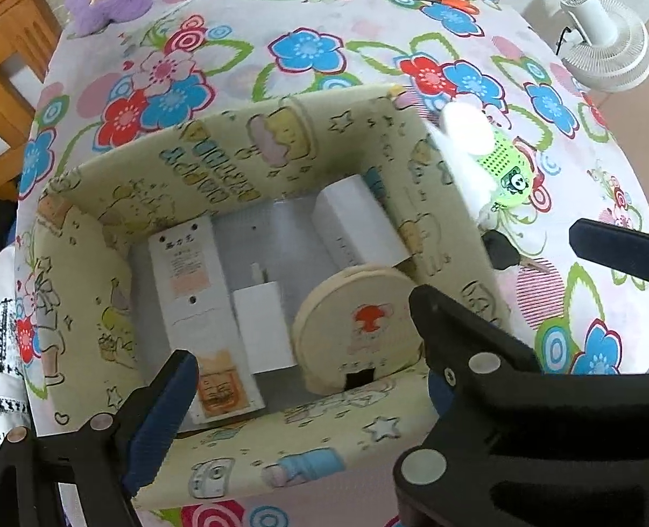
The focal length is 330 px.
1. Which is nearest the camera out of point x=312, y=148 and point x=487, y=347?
Point x=487, y=347
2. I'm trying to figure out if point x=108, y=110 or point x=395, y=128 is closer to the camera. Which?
Point x=395, y=128
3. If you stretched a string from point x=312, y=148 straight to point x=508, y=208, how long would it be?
18.0 centimeters
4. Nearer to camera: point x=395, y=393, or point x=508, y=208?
Point x=395, y=393
